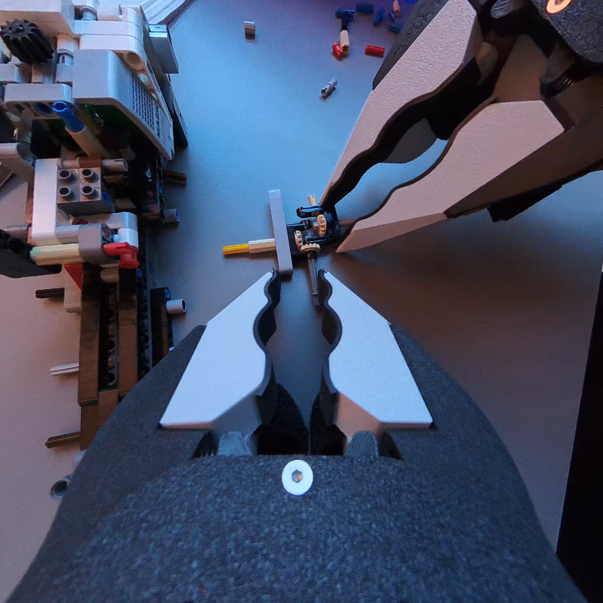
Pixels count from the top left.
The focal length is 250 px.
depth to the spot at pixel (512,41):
99 mm
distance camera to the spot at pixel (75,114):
98 mm
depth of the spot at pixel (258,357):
81 mm
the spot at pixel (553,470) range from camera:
145 mm
